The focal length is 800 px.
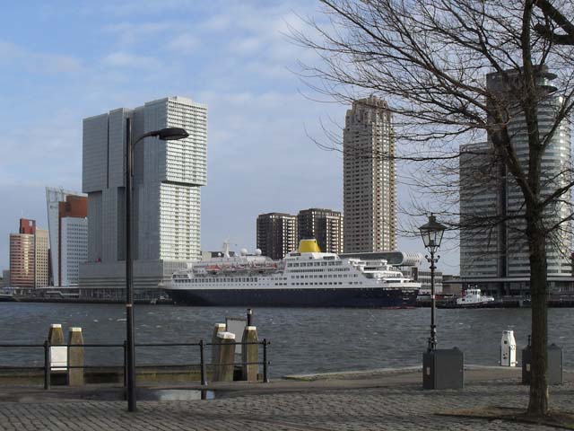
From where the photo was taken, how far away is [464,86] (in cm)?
1114

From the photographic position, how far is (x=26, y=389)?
1630cm

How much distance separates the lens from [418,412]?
12.6 metres

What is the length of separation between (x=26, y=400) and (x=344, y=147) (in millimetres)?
7309

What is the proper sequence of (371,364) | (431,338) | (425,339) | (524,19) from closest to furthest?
(524,19), (431,338), (371,364), (425,339)

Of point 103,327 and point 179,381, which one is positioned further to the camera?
point 103,327

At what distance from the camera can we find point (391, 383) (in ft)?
55.4

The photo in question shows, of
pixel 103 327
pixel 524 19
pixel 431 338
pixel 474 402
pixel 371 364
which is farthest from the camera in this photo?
pixel 103 327

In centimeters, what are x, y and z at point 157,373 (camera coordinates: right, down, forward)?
(-310, 379, 1922)

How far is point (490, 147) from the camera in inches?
505

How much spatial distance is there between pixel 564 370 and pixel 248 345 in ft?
28.7

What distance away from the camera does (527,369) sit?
16.7 metres

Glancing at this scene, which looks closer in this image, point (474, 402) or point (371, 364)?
point (474, 402)

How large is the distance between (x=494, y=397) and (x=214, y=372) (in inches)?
290

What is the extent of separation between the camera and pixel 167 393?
635 inches

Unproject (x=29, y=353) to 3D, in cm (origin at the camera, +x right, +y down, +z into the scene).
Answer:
(-1276, 681, 3972)

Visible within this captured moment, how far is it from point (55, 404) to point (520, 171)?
27.5 ft

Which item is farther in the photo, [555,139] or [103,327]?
[103,327]

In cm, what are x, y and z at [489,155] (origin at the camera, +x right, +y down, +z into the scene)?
(314, -93, 1245)

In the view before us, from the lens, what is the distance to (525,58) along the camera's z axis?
1143 cm

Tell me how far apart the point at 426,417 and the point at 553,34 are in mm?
5944

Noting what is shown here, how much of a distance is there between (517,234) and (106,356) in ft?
92.6

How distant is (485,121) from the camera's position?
1161 cm
